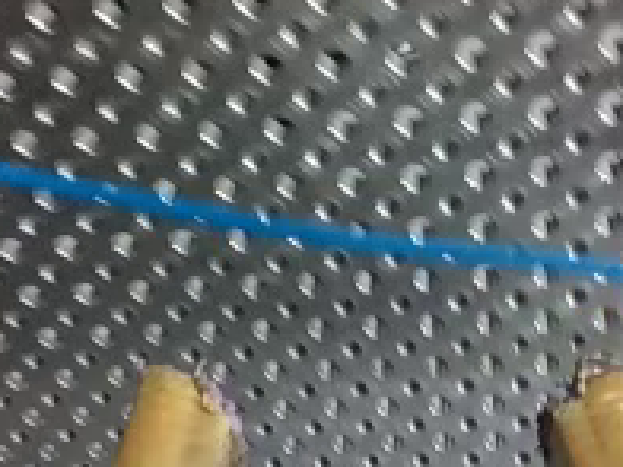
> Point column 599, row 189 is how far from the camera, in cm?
29.0
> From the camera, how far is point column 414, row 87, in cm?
27.8
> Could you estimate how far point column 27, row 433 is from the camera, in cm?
38.8
